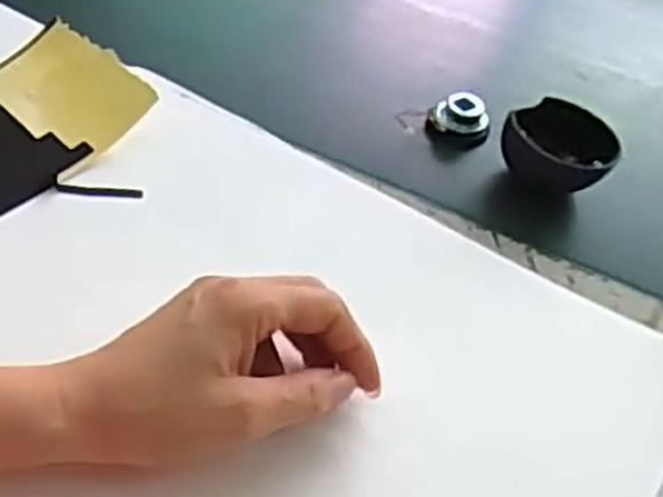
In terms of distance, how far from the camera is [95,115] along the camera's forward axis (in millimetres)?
496

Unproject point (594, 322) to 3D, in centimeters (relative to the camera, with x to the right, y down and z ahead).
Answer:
(12.2, 3.5, 48.8)

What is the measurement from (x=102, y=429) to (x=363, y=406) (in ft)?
0.412

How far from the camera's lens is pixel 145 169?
1.612 feet

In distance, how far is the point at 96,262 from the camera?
47.8 centimetres

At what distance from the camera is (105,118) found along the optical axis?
1.620 feet

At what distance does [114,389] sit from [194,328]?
4.1 centimetres

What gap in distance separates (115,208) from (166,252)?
1.50 inches

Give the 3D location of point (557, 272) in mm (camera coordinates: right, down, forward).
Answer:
(111, 12, 511)

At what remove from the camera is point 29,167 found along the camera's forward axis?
0.481m

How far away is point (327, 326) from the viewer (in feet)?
1.292

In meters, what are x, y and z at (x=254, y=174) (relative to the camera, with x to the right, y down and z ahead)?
(-0.046, -0.043, 0.507)

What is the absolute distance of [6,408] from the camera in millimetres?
334

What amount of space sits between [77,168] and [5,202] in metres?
0.047

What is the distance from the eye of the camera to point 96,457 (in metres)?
0.349

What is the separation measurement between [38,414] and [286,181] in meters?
0.219

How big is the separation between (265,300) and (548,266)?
194 millimetres

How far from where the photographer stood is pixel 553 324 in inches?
18.86
